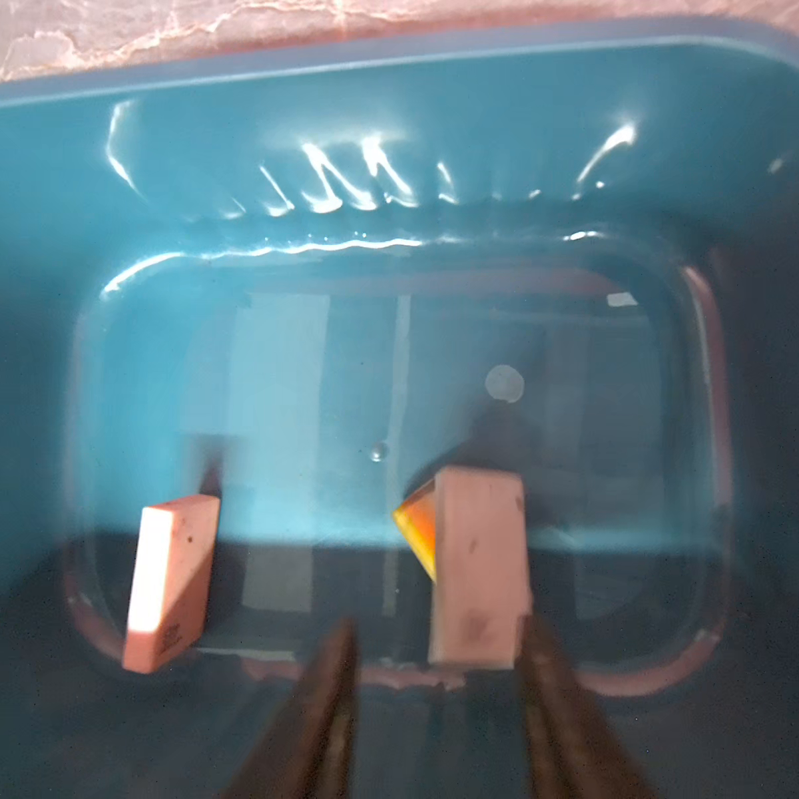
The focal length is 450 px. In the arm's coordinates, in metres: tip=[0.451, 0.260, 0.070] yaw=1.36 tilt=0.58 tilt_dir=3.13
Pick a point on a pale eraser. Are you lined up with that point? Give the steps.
Pale eraser: at (488, 628)
Spot straight below the gripper: (450, 615)
Gap right in the picture: about 0.010 m
Gap up in the picture: about -0.003 m
Picture right, in the arm's axes = (cos(yaw), sin(yaw)) = (cos(1.36), sin(1.36)) = (0.209, 0.978)
Picture up, in the arm's axes = (-sin(yaw), cos(yaw)) = (-0.978, 0.209)
Move = gap right * picture right + gap up * picture up = 0.010 * (0.209, 0.978) + (-0.003) * (-0.978, 0.209) = (0.005, 0.009) m
Goal = tip + move = (0.451, 0.260) + (0.005, 0.009) = (0.456, 0.269) m
Length of the move = sqrt(0.005^2 + 0.009^2) = 0.010 m
Lined up (within 0.02 m)? 0.010 < 0.02, so yes
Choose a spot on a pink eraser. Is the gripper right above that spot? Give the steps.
Pink eraser: at (177, 525)
Spot straight below the gripper: (450, 615)
Gap right in the picture: about -0.084 m
Gap up in the picture: about 0.016 m
Picture right, in the arm's axes = (cos(yaw), sin(yaw)) = (cos(1.36), sin(1.36)) = (0.209, 0.978)
Picture up, in the arm's axes = (-sin(yaw), cos(yaw)) = (-0.978, 0.209)
Move = gap right * picture right + gap up * picture up = -0.084 * (0.209, 0.978) + 0.016 * (-0.978, 0.209) = (-0.033, -0.079) m
Goal = tip + move = (0.451, 0.260) + (-0.033, -0.079) = (0.418, 0.181) m
Length of the move = sqrt((-0.033)^2 + (-0.079)^2) = 0.086 m
Lined up (within 0.02 m)? 0.086 >= 0.02, so no
